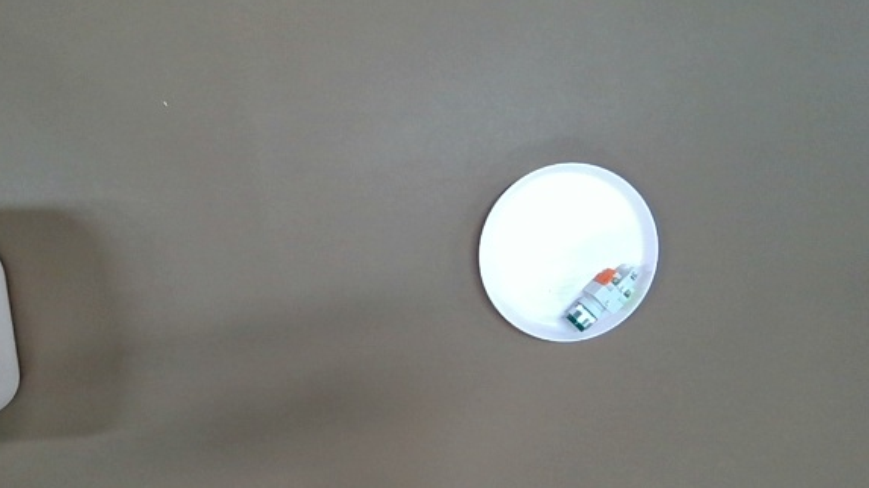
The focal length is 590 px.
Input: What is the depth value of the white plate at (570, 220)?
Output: Maybe 61.3 centimetres.
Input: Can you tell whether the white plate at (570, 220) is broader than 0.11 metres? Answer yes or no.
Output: yes
